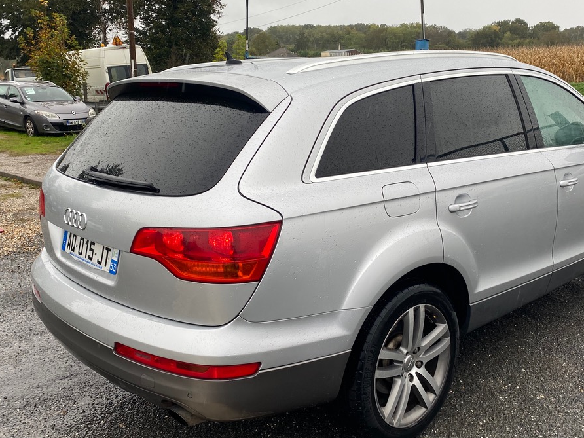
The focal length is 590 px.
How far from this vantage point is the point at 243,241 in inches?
86.4

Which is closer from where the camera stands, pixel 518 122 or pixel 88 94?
pixel 518 122

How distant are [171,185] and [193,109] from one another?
0.43 metres

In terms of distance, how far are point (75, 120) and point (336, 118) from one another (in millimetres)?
16320

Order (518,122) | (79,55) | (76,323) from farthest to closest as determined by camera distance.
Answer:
1. (79,55)
2. (518,122)
3. (76,323)

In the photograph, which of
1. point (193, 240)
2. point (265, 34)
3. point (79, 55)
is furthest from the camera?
point (265, 34)

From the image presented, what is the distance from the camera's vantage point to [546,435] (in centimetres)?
282

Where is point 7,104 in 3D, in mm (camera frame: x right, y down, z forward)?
(-8862, -3577, 18952)

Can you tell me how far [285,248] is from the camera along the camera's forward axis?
2251 mm

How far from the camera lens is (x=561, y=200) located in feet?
11.6

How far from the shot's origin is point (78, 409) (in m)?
3.21

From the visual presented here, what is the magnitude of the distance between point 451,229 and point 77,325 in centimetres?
177

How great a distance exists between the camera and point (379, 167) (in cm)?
265

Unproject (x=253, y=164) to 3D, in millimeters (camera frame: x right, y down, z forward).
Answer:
(-147, -213, 2302)

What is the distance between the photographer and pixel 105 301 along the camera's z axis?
2560 millimetres

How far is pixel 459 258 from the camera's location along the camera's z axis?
9.42 feet

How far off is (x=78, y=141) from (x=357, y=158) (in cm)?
152

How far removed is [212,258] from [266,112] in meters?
0.66

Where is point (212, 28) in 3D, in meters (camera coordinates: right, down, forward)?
(-6.27, -15.09, 47.21)

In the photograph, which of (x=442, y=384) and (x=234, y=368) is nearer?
(x=234, y=368)

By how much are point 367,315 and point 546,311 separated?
2449 mm

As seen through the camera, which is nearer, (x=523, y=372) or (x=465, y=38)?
(x=523, y=372)

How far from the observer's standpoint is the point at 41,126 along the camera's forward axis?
56.7ft
